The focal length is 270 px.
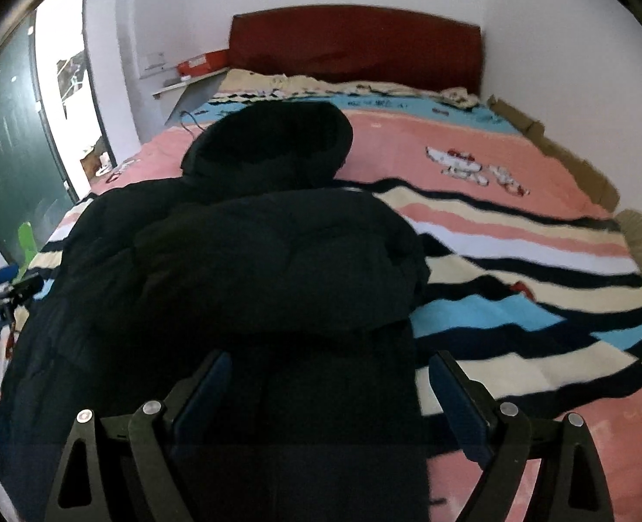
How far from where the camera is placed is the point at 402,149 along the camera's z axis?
61.3 centimetres

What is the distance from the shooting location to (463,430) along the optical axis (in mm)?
67

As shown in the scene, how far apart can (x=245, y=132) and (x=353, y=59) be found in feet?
3.73

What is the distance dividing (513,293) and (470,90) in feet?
4.98

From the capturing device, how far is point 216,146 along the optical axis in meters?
0.42

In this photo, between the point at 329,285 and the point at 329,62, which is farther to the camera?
the point at 329,62

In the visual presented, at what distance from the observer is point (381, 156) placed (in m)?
0.57

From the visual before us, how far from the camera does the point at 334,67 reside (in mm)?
1194

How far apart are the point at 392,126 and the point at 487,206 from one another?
1.492 ft

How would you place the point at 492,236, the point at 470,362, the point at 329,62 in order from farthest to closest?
the point at 329,62 → the point at 492,236 → the point at 470,362

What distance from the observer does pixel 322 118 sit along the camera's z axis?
480 mm

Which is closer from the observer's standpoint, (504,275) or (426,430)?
(426,430)

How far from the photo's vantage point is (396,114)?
0.85 metres

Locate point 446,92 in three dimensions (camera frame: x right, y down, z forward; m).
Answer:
(0.657, -0.923, 1.122)

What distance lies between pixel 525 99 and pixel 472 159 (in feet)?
2.23

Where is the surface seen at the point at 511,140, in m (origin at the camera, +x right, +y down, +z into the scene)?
(0.682, -0.455, 0.716)

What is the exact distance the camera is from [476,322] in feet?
0.74

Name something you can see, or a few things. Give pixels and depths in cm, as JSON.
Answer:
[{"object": "coat", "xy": [272, 261], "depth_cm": 21.9}]
